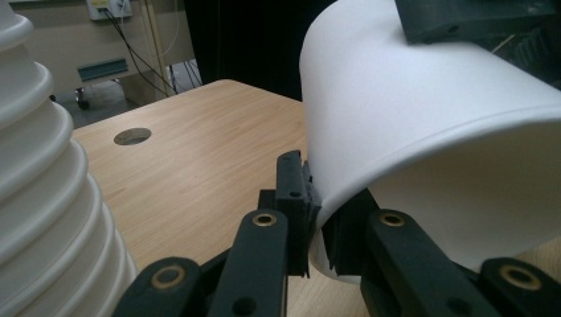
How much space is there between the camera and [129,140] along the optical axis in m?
0.40

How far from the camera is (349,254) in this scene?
0.264 ft

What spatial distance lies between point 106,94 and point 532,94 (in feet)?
7.87

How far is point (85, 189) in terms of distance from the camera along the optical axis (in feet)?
0.30

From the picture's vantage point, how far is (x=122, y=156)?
1.207ft

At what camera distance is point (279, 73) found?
133.6 centimetres

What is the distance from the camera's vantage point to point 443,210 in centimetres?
15.0

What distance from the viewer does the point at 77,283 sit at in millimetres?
85

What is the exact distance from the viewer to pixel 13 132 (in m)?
0.07

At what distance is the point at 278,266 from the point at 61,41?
155.7 cm

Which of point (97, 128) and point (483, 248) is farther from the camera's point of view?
point (97, 128)

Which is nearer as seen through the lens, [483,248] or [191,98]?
[483,248]

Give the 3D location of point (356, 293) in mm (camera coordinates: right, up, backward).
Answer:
(57, -102, -216)

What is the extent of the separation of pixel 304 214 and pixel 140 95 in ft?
6.51

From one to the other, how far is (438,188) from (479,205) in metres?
0.02

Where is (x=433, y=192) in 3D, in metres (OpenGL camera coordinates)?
(0.083, -0.018, -0.155)

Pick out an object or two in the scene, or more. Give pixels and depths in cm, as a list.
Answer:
- rim wall [338,200]: 7.7 cm

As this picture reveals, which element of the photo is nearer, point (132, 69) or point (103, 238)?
point (103, 238)
